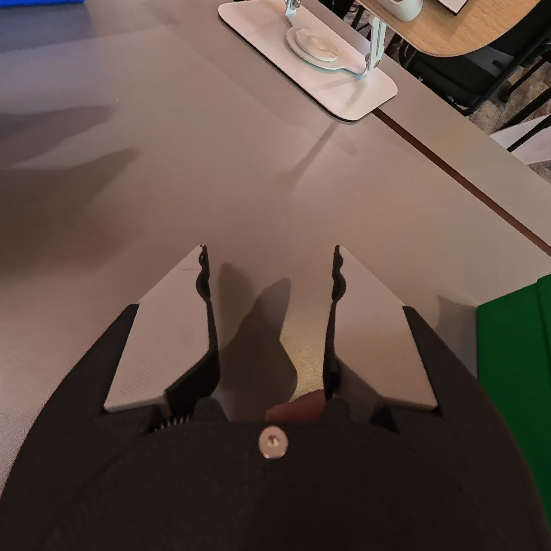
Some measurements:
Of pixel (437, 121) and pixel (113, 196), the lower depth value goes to pixel (113, 196).
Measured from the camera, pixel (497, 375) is 186mm away.
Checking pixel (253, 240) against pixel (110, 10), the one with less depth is pixel (253, 240).
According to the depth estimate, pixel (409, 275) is 224mm from the camera.
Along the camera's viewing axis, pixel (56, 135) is 173mm out.
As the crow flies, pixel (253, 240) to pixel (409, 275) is 143mm.
